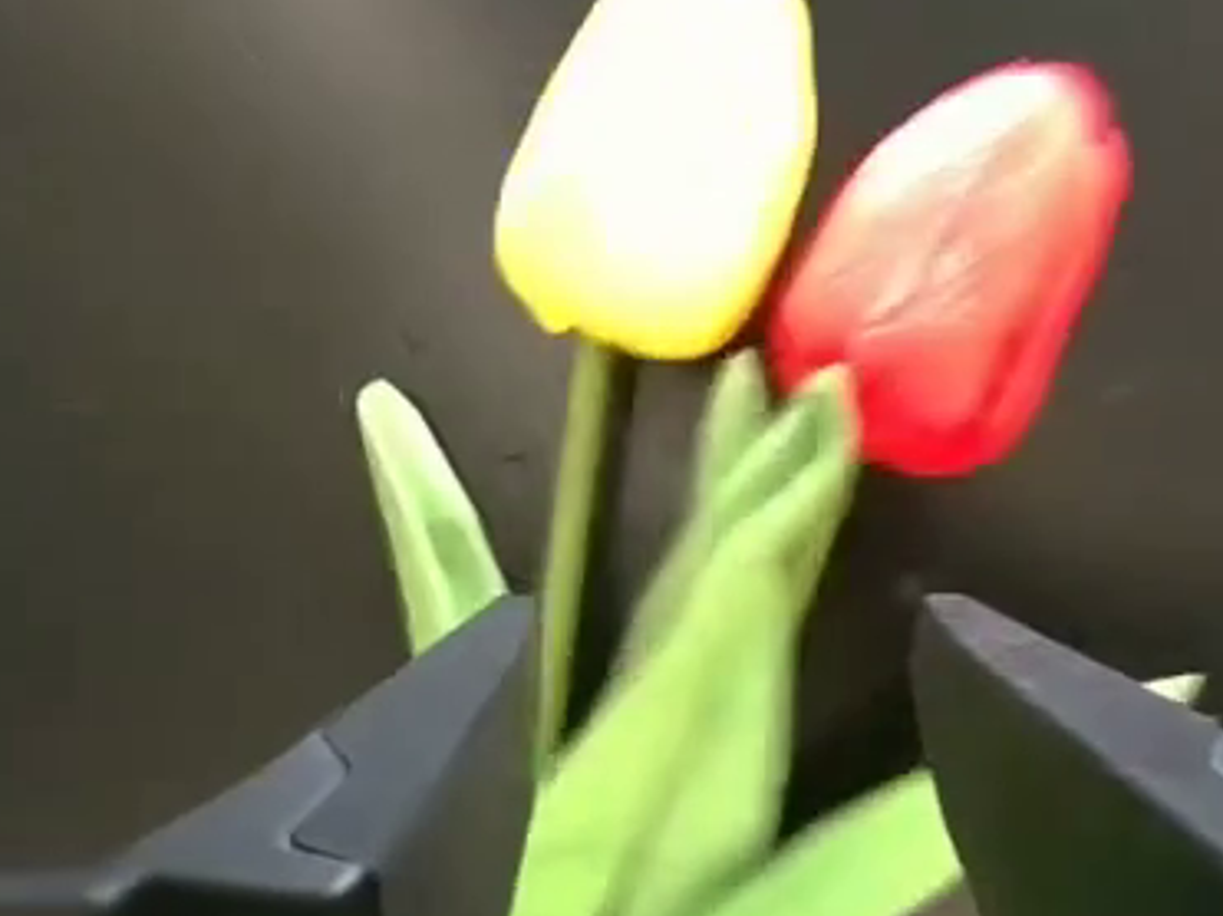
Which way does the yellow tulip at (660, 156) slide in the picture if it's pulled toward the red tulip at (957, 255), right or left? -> Right
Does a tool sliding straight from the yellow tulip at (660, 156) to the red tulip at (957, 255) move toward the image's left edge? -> No
